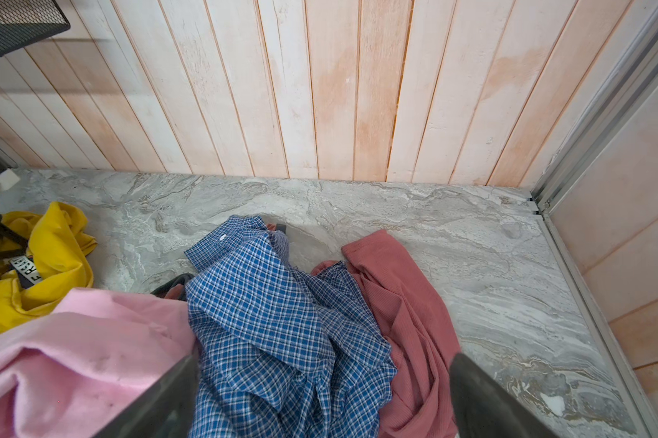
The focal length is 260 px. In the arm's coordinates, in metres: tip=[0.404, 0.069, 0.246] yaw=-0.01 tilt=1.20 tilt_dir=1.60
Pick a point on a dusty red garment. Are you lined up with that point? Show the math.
Dusty red garment: pixel (418, 430)
Spot straight below the gripper: (336, 425)
Gap right in the picture ≈ 0.073 m
Gap up in the picture ≈ -0.002 m
Picture right, in the arm's axes = (cos(yaw), sin(yaw)) = (cos(-0.01), sin(-0.01)) = (1.000, -0.010)
Picture up, in the arm's axes = (-sin(yaw), cos(yaw)) = (0.010, 1.000)
Move = gap right × picture right + gap up × picture up = 0.073 × (1.000, -0.010) + (-0.002) × (0.010, 1.000) = (0.073, -0.003) m
Goal = tip + move = (0.404, 0.069) + (0.073, -0.003) = (0.477, 0.066) m
Distance to move = √(0.073² + (-0.003)²) = 0.073 m
Lined up (within 0.02 m)? 0.073 ≥ 0.02, so no
